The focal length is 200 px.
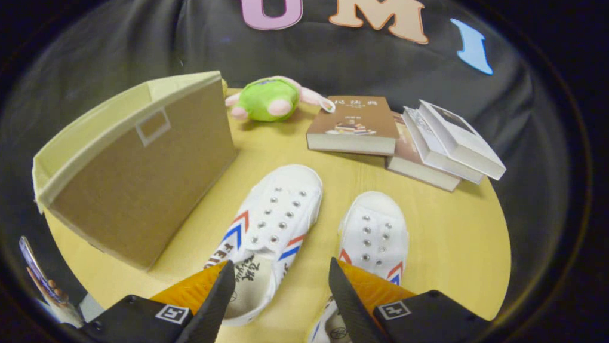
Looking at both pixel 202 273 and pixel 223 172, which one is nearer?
pixel 202 273

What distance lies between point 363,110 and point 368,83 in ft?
1.192

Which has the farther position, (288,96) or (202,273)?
(288,96)

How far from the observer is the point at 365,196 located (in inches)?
9.53

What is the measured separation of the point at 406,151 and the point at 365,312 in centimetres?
35.6

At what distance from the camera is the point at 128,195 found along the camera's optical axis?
5.06 inches

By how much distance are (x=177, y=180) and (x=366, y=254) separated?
0.236 meters

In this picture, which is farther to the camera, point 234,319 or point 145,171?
point 145,171

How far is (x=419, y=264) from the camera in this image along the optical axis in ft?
0.686

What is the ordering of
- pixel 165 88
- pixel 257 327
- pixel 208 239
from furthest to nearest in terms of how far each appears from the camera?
1. pixel 165 88
2. pixel 208 239
3. pixel 257 327

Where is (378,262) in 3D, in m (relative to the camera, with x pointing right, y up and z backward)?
(0.078, -0.102, -0.169)

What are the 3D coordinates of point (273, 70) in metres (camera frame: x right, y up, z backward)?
(-0.124, 0.514, -0.753)

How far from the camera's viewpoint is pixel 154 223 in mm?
170

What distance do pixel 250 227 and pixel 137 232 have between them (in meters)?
0.130

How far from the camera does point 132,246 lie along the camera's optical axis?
0.131 metres

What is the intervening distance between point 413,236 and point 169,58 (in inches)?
48.49

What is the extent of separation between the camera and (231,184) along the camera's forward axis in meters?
0.288

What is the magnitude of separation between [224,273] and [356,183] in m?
0.263

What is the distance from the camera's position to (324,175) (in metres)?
0.328

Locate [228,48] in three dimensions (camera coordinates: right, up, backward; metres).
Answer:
(-0.325, 0.673, -0.692)

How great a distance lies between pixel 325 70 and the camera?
0.706 meters

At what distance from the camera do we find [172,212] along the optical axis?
20.2 cm

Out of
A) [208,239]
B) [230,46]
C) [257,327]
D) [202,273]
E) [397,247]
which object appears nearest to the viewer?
[202,273]
